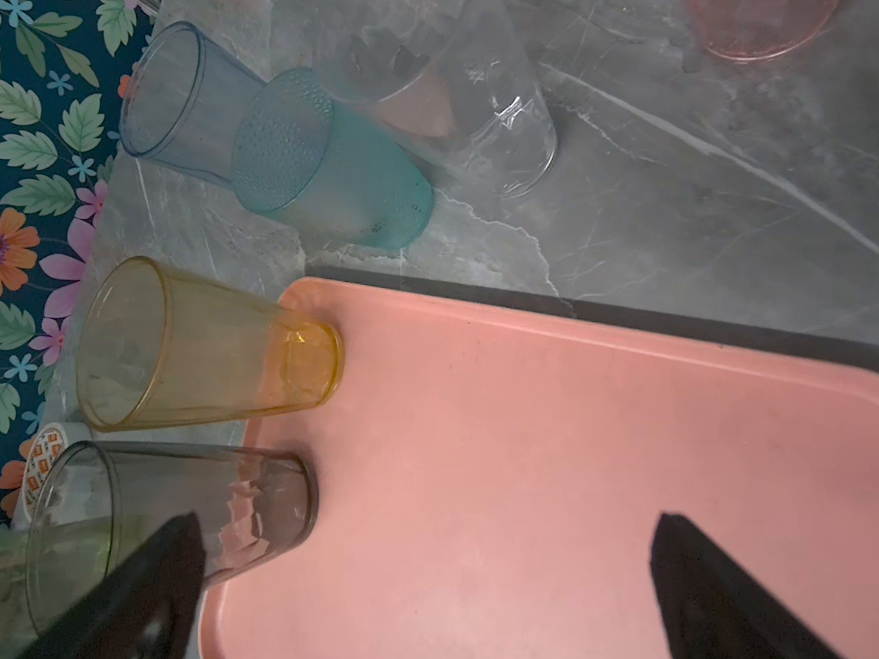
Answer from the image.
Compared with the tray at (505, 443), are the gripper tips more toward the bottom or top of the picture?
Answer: Bottom.
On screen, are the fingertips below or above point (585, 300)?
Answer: Below.
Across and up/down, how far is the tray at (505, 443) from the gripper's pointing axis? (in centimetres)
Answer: 4.9 cm right and 12.1 cm down.
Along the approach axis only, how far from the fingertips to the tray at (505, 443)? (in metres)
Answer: Approx. 0.139 m.
